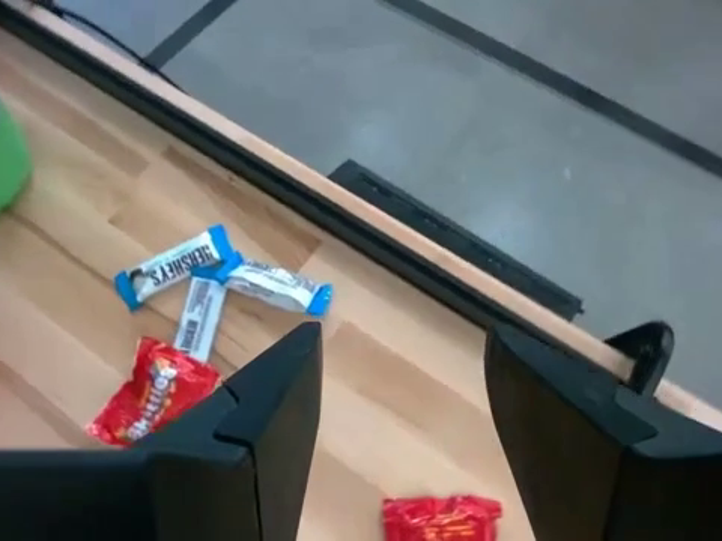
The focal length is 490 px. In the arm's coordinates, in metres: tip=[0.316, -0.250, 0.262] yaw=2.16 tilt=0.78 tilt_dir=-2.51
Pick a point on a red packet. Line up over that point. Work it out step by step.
Red packet: pixel (423, 519)
Spot straight below the gripper: (400, 444)
Gap right in the image ≈ 0.015 m
Gap up in the image ≈ -0.047 m
Image right, in the arm's axes = (cos(yaw), sin(yaw)) = (cos(2.16), sin(2.16)) = (-0.556, 0.831)
Image up, in the arm's axes = (-sin(yaw), cos(yaw)) = (-0.831, -0.556)
Move = gap right * image right + gap up * image up = 0.015 * (-0.556, 0.831) + (-0.047) * (-0.831, -0.556) = (0.031, 0.039) m
New position = tip + move = (0.316, -0.250) + (0.031, 0.039) = (0.347, -0.211) m
Length of the move = sqrt(0.031^2 + 0.039^2) = 0.050 m
Lined up already (within 0.02 m)? 0.050 >= 0.02, so no
